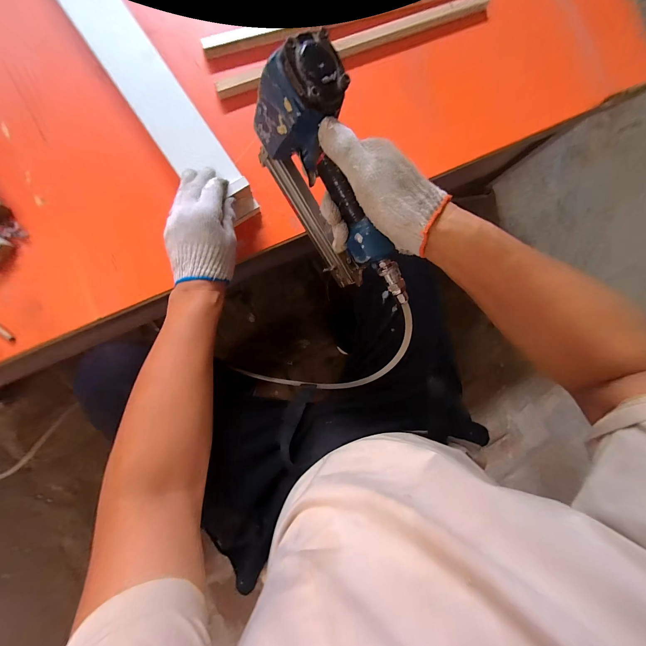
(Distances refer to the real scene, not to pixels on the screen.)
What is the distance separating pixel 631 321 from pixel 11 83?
82.5cm

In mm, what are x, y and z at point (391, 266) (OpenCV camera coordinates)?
(79, -65, 319)

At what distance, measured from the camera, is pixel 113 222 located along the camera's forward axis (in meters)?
0.428

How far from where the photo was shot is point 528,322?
274mm

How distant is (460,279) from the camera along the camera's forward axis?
0.963ft

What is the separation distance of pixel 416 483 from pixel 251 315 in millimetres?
729

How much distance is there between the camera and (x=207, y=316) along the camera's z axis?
1.151 feet

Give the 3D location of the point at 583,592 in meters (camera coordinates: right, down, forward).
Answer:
(0.147, 0.152, 0.157)

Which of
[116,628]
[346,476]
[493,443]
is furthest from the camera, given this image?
[493,443]

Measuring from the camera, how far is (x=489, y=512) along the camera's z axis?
0.748 feet

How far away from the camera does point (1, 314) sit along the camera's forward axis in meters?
0.404

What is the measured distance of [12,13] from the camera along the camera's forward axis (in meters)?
0.414

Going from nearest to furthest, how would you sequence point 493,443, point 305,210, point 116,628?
point 116,628 → point 305,210 → point 493,443

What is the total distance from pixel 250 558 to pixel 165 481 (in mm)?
202

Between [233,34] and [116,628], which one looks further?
[233,34]

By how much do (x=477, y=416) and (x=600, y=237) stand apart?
919mm

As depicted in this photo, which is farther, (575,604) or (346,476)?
(346,476)

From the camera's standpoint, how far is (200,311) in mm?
346

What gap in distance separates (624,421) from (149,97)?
2.200 feet

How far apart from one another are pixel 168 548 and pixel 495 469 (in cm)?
115.9

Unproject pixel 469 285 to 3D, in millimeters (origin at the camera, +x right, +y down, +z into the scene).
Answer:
(156, -40, 295)

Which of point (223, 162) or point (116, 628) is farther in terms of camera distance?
point (223, 162)

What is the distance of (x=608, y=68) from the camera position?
59.0 cm
